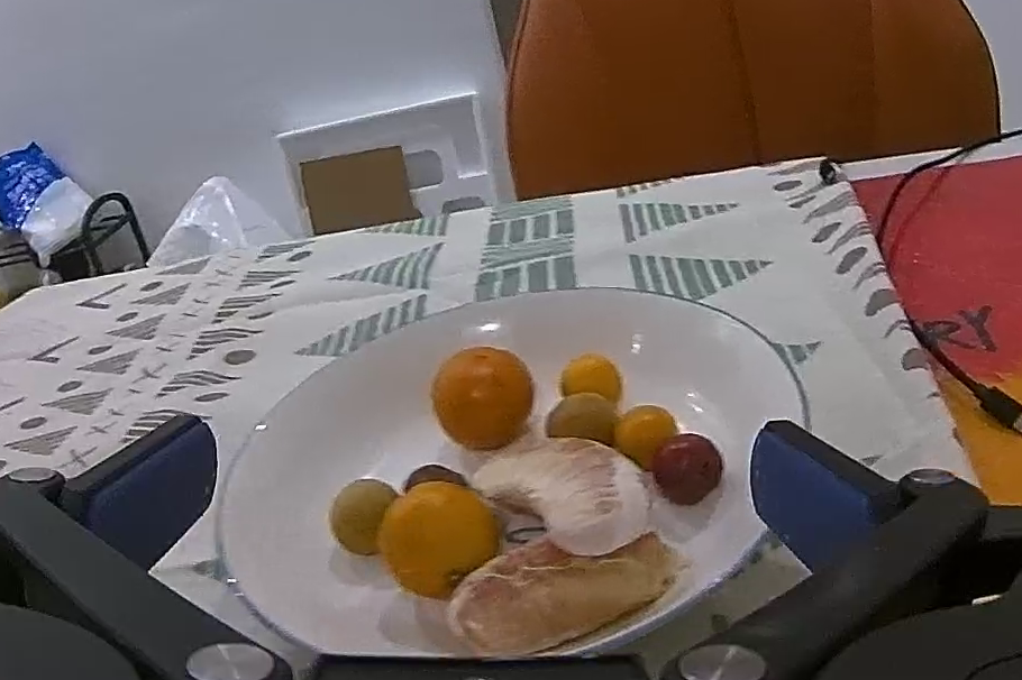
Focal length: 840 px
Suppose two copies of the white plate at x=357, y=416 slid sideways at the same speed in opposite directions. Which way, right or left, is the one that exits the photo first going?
Left
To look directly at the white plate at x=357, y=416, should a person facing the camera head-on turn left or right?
Right
